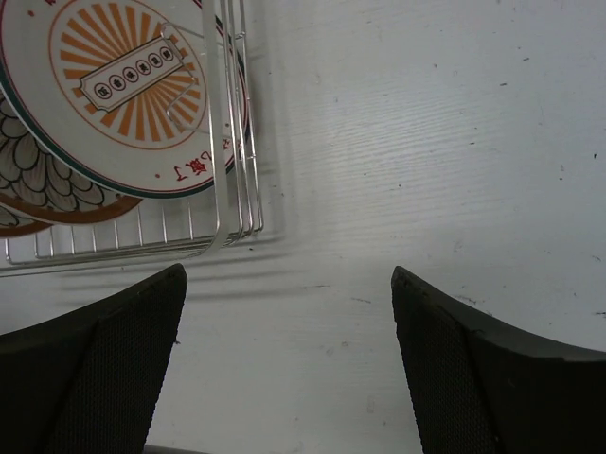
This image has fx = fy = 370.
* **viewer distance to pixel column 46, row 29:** 23.0 centimetres.
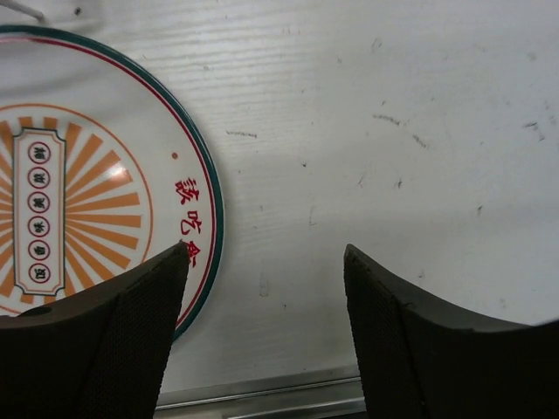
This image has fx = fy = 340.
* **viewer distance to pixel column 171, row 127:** 17.8 centimetres.
